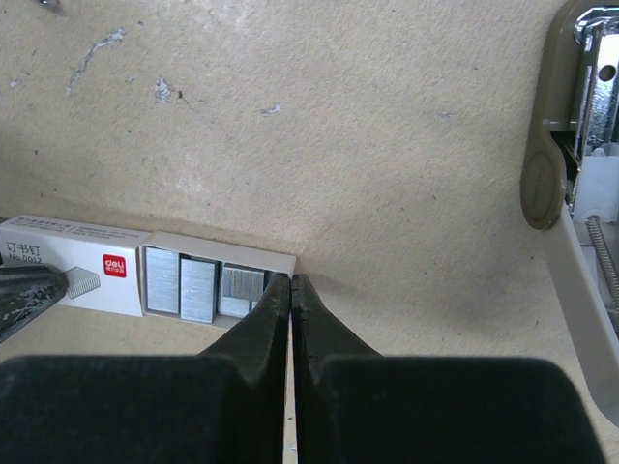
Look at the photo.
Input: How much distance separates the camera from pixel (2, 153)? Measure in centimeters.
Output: 15.1
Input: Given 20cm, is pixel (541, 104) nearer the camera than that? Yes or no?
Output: Yes
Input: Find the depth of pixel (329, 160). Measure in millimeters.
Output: 141
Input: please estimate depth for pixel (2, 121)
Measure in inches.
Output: 5.8
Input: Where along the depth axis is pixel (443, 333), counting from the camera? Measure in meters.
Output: 0.163
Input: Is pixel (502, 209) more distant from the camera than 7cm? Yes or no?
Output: Yes
